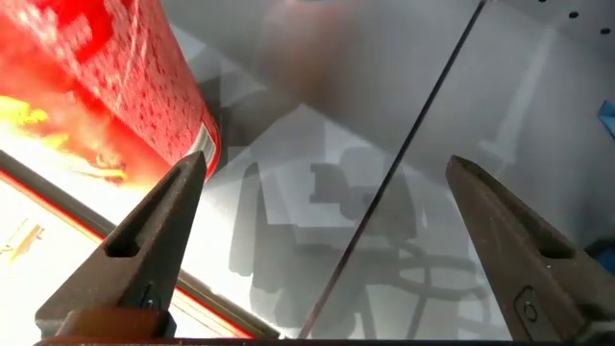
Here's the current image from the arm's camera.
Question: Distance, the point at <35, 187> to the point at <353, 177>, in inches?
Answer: About 7.4 inches apart.

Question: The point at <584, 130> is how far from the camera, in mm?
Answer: It's roughly 233 millimeters from the lens.

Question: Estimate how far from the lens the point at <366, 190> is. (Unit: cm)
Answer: I'd say 20.2 centimeters.

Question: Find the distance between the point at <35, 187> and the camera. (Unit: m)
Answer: Around 0.181 meters.

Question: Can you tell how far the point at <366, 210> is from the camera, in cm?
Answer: That's 19.8 centimeters.

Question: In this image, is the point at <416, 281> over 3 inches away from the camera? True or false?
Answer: true

